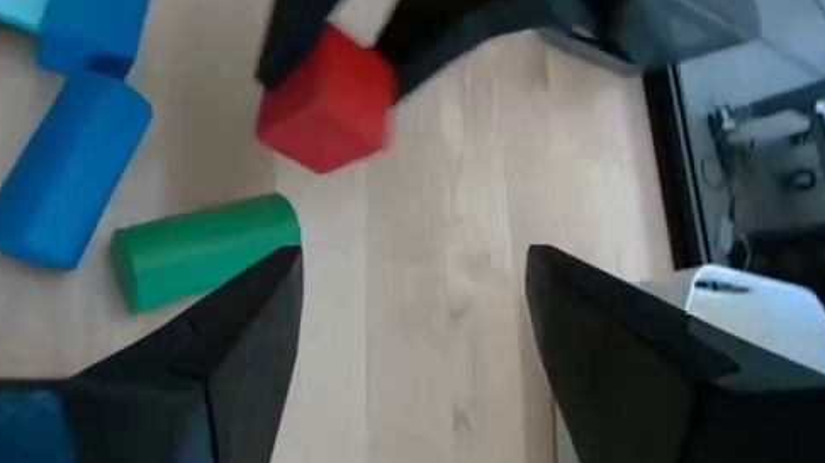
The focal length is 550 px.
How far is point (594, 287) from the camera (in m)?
0.08
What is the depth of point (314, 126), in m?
0.15
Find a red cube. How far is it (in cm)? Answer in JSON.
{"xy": [323, 117], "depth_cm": 15.2}
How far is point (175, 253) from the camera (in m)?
0.18
